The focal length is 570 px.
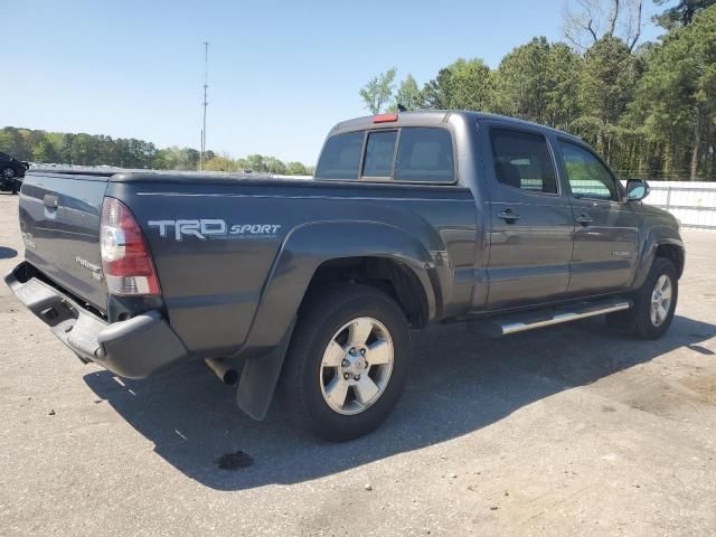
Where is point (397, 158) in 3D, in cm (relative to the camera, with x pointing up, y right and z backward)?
(86, 31, -448)

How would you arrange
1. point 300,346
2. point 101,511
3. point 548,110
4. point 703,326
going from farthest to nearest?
point 548,110, point 703,326, point 300,346, point 101,511

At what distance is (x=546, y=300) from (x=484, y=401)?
3.46 ft

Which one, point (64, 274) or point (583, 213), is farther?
point (583, 213)

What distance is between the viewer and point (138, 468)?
2.93m

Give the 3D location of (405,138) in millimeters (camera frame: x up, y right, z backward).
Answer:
(1008, 368, -4438)

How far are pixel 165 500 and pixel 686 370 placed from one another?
14.4 ft

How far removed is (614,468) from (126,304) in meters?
2.66

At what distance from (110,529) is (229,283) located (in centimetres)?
116

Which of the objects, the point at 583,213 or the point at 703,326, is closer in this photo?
the point at 583,213

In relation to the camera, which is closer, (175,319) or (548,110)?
(175,319)

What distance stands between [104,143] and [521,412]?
31.3 meters

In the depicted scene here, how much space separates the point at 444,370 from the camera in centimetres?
465

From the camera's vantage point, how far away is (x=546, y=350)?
5.38 metres

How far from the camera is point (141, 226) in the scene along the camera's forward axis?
8.15 feet

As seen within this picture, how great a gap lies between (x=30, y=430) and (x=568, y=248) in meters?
3.95

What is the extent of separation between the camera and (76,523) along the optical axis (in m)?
2.45

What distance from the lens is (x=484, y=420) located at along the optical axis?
12.2 feet

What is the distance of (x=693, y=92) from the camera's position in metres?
34.4

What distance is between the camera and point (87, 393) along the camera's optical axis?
152 inches

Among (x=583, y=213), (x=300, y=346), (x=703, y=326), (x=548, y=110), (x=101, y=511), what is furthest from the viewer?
(x=548, y=110)

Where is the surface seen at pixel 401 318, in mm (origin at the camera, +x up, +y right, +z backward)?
(-301, 260, -3465)

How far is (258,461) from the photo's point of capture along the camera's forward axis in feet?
10.0
